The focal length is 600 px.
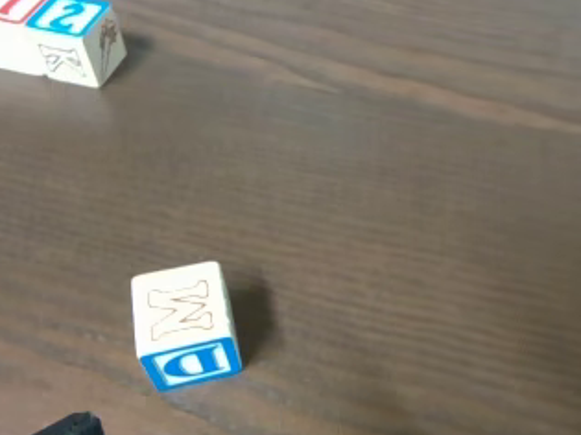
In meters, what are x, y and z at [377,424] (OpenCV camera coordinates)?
(0.030, 0.072, 0.203)

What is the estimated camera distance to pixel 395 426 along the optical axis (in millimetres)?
202

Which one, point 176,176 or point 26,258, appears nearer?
point 26,258

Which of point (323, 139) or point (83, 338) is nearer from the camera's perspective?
point (83, 338)

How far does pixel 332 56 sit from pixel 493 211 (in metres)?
0.128

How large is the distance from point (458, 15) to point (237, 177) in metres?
0.176

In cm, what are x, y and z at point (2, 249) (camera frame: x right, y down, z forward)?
(-11.2, 1.3, 25.9)

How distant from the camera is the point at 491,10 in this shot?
35.2 cm

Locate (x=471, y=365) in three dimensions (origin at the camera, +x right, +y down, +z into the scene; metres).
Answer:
(0.067, 0.055, 0.213)

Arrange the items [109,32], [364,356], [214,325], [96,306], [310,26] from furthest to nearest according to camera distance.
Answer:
[310,26]
[109,32]
[96,306]
[364,356]
[214,325]

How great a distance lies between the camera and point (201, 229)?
26.0 centimetres

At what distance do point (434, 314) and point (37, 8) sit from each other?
23.5 centimetres

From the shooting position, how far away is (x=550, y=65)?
319 millimetres

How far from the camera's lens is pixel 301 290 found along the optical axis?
23.8 cm

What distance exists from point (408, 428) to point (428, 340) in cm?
3.5

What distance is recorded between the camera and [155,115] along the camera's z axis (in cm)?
30.3

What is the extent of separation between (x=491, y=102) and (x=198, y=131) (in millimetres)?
148

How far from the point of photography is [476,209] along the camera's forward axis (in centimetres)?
25.8

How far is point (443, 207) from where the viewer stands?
26.0 cm

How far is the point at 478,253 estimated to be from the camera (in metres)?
0.244

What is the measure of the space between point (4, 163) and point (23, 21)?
6.8cm

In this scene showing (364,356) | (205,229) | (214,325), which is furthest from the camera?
(205,229)

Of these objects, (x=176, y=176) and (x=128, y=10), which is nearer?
(x=176, y=176)
